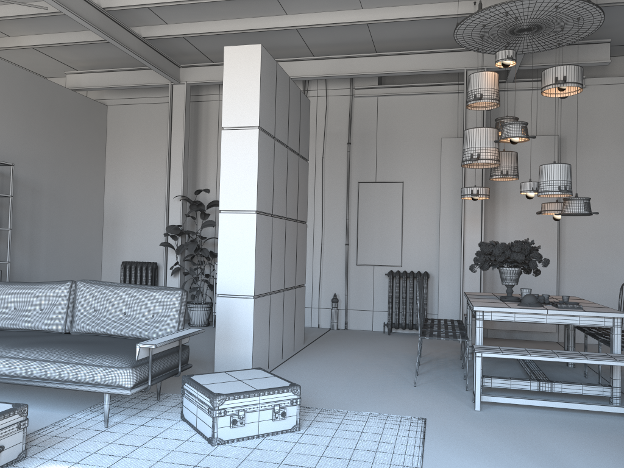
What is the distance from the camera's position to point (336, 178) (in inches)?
344

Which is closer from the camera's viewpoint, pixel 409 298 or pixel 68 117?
pixel 409 298

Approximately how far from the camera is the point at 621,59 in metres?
8.24

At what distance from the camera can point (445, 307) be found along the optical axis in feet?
26.6

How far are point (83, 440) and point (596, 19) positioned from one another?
5934 mm

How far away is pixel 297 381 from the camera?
5.13 m

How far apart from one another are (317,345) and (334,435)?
346 cm

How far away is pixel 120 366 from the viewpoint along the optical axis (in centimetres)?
363

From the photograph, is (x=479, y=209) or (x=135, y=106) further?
(x=135, y=106)

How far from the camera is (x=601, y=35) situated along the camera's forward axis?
7.48m

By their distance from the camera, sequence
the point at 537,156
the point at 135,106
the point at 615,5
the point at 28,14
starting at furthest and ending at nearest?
the point at 135,106, the point at 537,156, the point at 28,14, the point at 615,5

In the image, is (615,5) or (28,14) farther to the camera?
(28,14)

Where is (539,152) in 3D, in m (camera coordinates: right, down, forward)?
(3.32, -1.19, 7.87)

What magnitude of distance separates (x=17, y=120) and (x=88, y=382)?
5.50 m

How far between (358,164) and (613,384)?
5.08 m

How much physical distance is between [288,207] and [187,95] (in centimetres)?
351

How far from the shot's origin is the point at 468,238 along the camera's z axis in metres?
7.63

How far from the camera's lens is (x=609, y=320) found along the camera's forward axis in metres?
4.58

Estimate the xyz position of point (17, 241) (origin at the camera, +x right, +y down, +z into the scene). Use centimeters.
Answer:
(-421, 10, 773)

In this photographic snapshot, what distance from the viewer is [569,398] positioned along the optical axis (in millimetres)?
4767

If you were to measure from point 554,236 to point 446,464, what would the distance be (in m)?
5.46

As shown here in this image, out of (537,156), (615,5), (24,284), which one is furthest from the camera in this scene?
(537,156)

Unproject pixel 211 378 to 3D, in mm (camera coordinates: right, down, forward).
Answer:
(-721, 1040, 3885)
